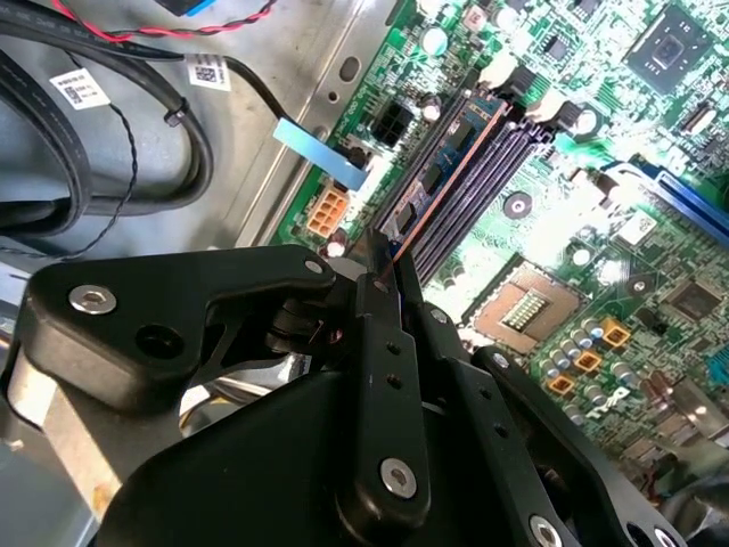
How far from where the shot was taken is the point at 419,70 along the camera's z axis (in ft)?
0.524

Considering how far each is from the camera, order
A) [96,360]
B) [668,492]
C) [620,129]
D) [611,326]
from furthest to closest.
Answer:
[668,492] → [611,326] → [620,129] → [96,360]

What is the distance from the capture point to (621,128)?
0.172 meters

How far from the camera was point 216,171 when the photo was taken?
192mm

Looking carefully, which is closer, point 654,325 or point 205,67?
point 205,67

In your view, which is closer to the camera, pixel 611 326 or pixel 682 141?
pixel 682 141

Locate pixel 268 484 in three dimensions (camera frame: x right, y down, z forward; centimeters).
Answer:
(-1.3, 2.9, 6.0)

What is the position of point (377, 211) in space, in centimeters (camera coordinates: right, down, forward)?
(0.6, -2.5, 18.4)

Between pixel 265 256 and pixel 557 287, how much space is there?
15.2cm

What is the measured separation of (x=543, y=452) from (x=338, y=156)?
0.110 metres

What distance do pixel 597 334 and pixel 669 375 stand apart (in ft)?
0.207

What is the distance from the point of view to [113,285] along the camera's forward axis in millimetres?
73

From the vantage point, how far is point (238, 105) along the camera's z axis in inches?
7.03

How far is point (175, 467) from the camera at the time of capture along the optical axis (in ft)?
0.185

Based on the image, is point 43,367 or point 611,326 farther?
point 611,326

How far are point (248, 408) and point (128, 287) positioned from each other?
0.028m

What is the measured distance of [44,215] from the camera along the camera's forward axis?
0.174 m

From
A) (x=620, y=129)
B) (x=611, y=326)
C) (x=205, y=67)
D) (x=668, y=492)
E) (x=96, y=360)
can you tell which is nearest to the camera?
(x=96, y=360)

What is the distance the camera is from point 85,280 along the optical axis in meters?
0.071

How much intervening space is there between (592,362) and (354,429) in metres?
0.194

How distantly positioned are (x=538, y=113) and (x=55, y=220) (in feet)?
0.603

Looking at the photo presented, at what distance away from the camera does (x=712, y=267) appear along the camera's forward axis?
0.204m

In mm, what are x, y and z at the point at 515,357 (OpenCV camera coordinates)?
(76, 42, 225)
